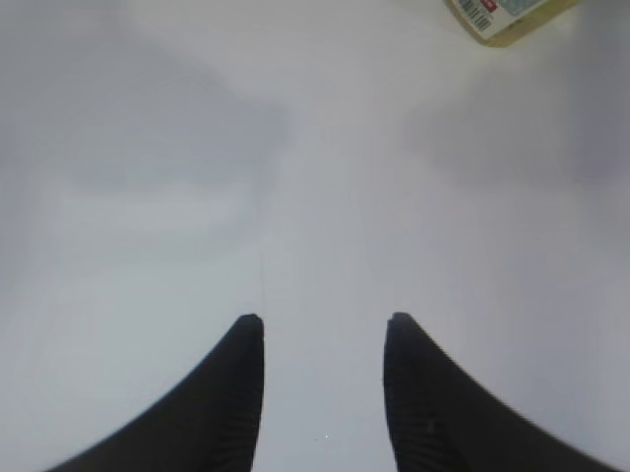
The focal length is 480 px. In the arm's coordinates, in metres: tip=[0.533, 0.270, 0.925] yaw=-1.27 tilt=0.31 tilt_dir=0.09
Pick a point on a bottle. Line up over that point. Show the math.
Bottle: at (497, 22)
Spot straight below the gripper: (302, 259)
Gap right in the picture ≈ 0.090 m
Gap up in the picture ≈ 0.119 m
Picture right, in the arm's axes = (cos(yaw), sin(yaw)) = (cos(-1.27), sin(-1.27)) = (0.296, -0.955)
Picture up, in the arm's axes = (-sin(yaw), cos(yaw)) = (0.955, 0.296)
Move = gap right × picture right + gap up × picture up = 0.090 × (0.296, -0.955) + 0.119 × (0.955, 0.296) = (0.140, -0.051) m
Target = tip + move = (0.533, 0.270) + (0.140, -0.051) = (0.673, 0.219) m
Length of the move = √(0.140² + (-0.051)²) = 0.149 m
Lined up before moving (within 0.02 m)? 0.149 ≥ 0.02, so no
